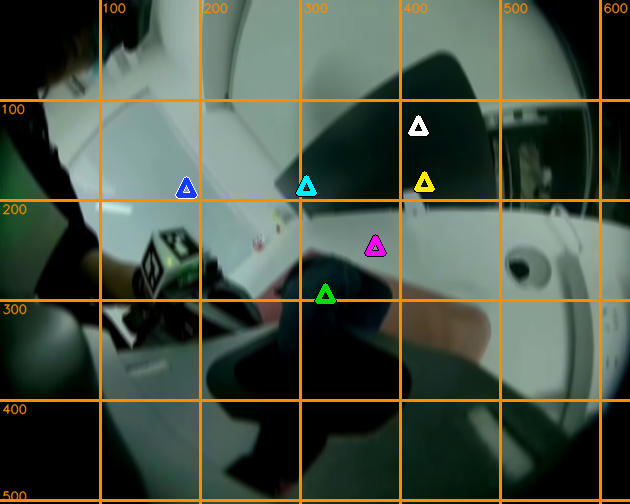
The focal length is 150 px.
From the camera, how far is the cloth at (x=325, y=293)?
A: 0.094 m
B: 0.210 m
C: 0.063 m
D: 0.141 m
A
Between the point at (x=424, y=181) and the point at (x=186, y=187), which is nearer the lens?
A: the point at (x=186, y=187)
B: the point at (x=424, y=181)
B
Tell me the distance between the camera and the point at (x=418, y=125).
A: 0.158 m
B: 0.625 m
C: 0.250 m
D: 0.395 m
A
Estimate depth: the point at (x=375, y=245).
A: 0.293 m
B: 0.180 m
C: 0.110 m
A
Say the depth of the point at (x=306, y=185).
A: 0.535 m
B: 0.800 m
A
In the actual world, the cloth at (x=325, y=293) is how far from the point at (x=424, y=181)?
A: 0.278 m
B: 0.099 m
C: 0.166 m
A
